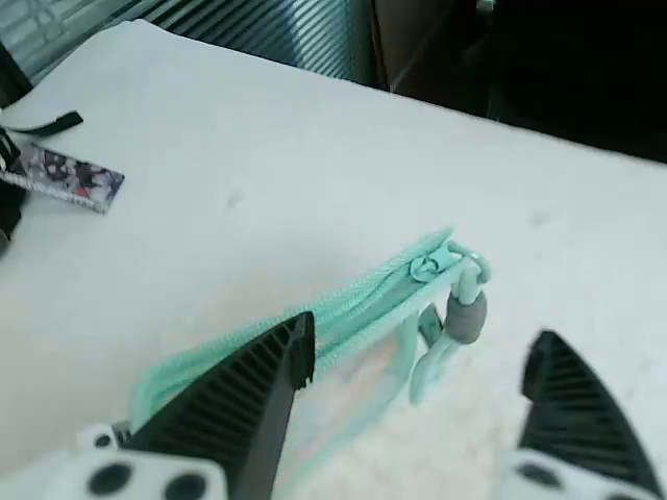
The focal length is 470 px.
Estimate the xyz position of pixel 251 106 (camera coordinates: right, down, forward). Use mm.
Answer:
(-106, -165, 540)

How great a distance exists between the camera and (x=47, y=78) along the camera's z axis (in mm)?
603

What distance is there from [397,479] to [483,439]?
64mm

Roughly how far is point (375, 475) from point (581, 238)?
25.8 cm

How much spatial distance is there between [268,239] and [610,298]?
11.44 inches

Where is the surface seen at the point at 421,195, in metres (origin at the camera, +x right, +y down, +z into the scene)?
(0.074, -0.052, 0.447)

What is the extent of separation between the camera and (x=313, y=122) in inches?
20.40

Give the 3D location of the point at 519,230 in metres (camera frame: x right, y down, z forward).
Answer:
(0.154, -0.017, 0.414)

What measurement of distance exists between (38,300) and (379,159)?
0.344m

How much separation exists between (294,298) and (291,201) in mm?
107

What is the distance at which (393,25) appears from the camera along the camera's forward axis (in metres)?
1.204

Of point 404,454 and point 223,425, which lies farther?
point 404,454

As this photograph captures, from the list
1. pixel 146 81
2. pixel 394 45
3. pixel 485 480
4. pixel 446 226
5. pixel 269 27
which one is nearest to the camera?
pixel 485 480

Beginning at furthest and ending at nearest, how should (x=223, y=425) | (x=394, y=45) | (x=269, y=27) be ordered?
1. (x=394, y=45)
2. (x=269, y=27)
3. (x=223, y=425)

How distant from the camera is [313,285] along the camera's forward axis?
0.403 meters

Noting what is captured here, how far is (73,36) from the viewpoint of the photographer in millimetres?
645

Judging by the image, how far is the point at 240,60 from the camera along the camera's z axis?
59.1 cm

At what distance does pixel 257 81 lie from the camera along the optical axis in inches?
22.21

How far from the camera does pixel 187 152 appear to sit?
1.666 ft

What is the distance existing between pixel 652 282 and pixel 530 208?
11.2 cm

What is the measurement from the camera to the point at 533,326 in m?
0.363

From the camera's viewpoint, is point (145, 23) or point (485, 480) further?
point (145, 23)

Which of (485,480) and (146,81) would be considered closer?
(485,480)
